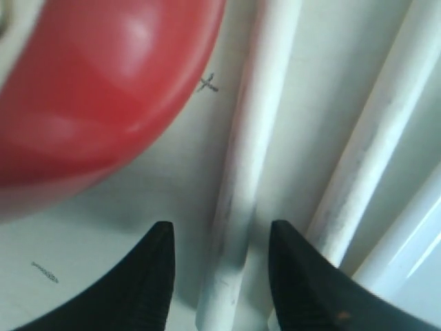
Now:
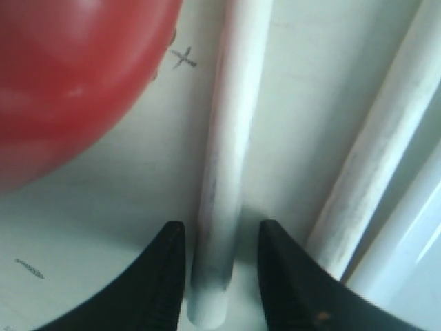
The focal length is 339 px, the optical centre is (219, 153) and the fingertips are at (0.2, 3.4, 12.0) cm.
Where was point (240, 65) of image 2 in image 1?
[259, 93]
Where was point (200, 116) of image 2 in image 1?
[218, 136]
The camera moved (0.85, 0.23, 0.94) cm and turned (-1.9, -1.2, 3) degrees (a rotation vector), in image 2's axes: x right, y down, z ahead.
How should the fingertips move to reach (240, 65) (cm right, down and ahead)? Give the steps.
Same point in image 1: (259, 93)
Lens distortion: small
With the camera's turn undone = (259, 93) rotated by (1.9, 1.2, -3) degrees = (263, 79)
Parallax in x = 263 - 240 = 23 px
Pixels from centre = 263 - 219 = 44 px
Depth = (focal length × move right - pixels from centre × move ahead) / parallax = (339 × 0.85 - 44 × 0.94) / 23 = (288.15 - 41.36) / 23 = 246.79 / 23 = 10.7 cm
Right of the camera = (x - centre x) × depth / focal length = (240 - 219) × 10.7 / 339 = 0.7 cm
Down from the camera = (y - centre y) × depth / focal length = (65 - 153) × 10.7 / 339 = -2.8 cm
Offset = (right, down, depth) - fingertips = (0.7, -2.8, 10.7) - (0.2, 3.4, 12.0) = (0.5, -6.2, -1.3) cm
Would the fingertips close on that exact spot? no
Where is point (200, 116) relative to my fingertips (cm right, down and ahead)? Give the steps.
Same point in image 1: (218, 136)
Lens distortion: small
With the camera's turn undone = (218, 136) rotated by (1.9, 1.2, -3) degrees = (224, 125)
Parallax in x = 224 - 200 = 24 px
Pixels from centre = 224 - 219 = 5 px
Depth = (focal length × move right - pixels from centre × move ahead) / parallax = (339 × 0.85 - 5 × 0.94) / 24 = (288.15 - 4.7) / 24 = 283.45 / 24 = 11.8 cm
Right of the camera = (x - centre x) × depth / focal length = (200 - 219) × 11.8 / 339 = -0.7 cm
Down from the camera = (y - centre y) × depth / focal length = (116 - 153) × 11.8 / 339 = -1.3 cm
Offset = (right, down, depth) - fingertips = (-0.7, -1.3, 11.8) - (0.2, 3.4, 12.0) = (-0.9, -4.7, -0.2) cm
Would the fingertips close on that exact spot? no
